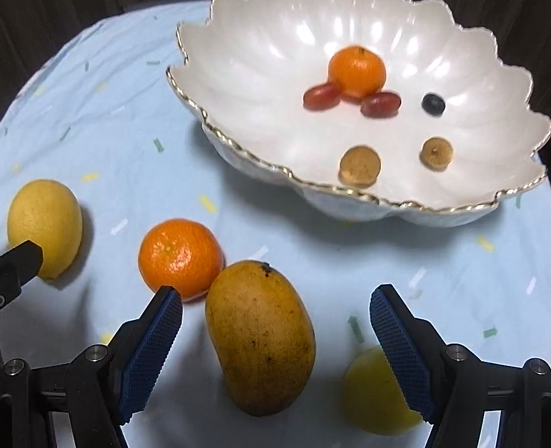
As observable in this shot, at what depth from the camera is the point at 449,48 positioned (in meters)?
0.231

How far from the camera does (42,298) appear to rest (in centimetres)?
16.1

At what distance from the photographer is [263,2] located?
237 millimetres

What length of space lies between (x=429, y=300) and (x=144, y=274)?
0.528 ft

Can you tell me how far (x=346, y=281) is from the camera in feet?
0.571

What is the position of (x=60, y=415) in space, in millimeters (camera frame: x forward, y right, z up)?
(128, -129, -118)

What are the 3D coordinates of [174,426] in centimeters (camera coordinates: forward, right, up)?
(13.4, -5.3, -10.8)

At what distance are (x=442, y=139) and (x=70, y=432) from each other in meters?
0.307

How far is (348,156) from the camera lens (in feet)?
0.600

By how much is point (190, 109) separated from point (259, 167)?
58 mm

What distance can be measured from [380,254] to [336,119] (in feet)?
0.353

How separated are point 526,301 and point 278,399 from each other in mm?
174

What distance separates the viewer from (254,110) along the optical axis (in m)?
0.223

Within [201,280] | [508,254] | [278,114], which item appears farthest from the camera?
[278,114]

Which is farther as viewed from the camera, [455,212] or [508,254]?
[508,254]

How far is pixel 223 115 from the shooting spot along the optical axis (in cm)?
19.6

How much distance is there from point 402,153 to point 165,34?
0.286 m

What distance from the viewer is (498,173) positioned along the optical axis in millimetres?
167

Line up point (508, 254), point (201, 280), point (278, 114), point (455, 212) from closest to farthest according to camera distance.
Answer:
point (455, 212) < point (201, 280) < point (508, 254) < point (278, 114)

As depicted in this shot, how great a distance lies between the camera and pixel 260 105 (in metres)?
0.228

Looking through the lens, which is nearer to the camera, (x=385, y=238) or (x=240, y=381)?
(x=240, y=381)

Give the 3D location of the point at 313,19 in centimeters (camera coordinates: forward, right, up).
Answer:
(25.8, 3.8, 20.0)
